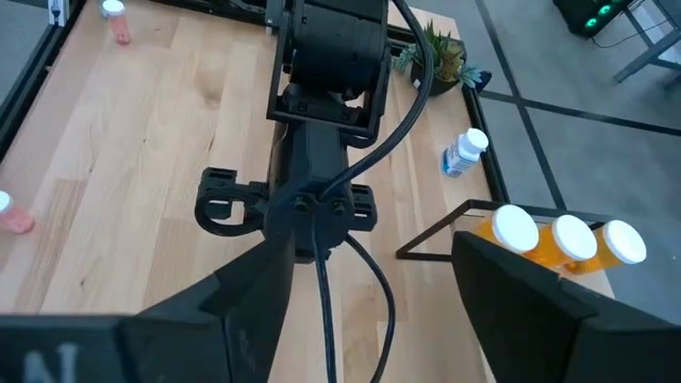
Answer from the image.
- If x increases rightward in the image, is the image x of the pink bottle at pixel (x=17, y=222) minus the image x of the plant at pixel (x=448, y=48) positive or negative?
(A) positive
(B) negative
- (B)
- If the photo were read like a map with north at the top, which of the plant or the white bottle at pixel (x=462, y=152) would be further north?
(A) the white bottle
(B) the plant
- (B)
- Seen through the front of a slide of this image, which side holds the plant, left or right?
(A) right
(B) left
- (A)
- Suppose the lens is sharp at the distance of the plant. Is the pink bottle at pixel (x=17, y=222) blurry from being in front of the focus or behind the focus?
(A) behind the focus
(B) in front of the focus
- (B)
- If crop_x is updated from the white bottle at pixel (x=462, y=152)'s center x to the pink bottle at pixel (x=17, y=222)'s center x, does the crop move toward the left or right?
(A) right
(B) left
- (B)
